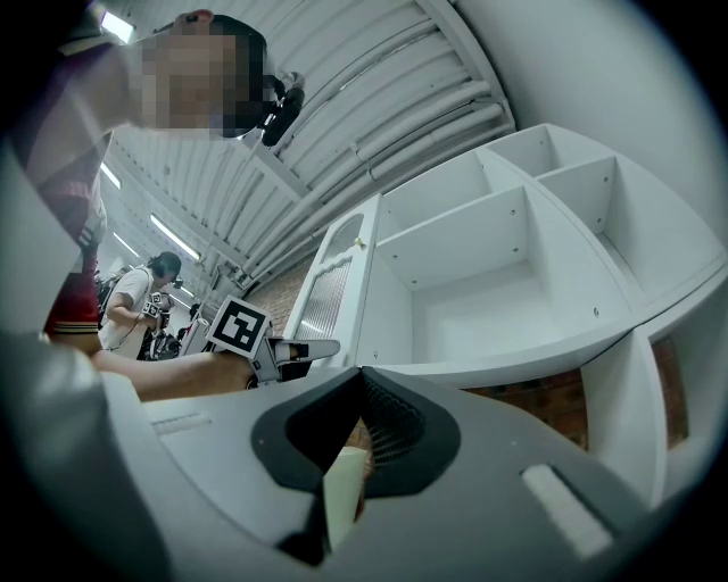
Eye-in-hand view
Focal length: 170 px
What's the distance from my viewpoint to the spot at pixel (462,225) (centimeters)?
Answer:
That's 36.1 cm.
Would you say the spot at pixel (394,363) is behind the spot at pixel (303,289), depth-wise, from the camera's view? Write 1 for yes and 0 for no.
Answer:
0
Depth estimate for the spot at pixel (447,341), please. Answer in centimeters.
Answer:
Somewhere near 43.4 cm.
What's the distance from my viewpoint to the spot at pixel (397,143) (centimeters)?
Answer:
Estimated at 95.8 cm.
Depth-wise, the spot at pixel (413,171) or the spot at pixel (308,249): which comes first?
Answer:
It's the spot at pixel (413,171).
